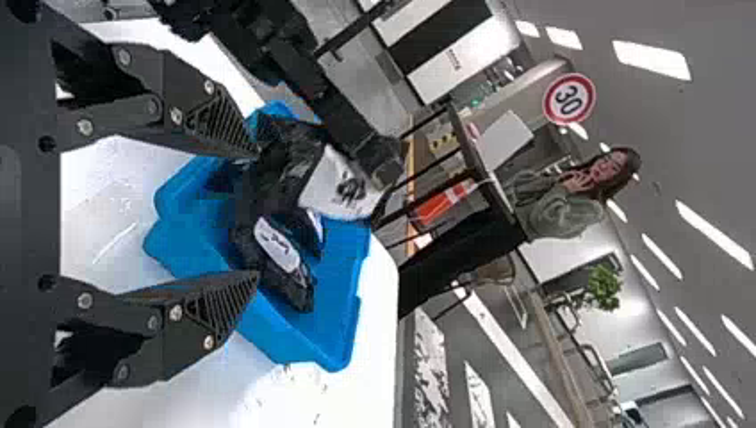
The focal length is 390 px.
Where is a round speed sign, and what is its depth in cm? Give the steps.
Pixel: (567, 98)
Edges: (544, 98), (594, 98)
Apparent span = 594 - 544 = 50 px
True span ≈ 40.2 cm
Distance from the camera = focal length × true span / apparent span = 390 × 40.2 / 50 = 313.6 cm
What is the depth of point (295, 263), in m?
0.437
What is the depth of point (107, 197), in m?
0.338
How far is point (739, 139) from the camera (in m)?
3.068
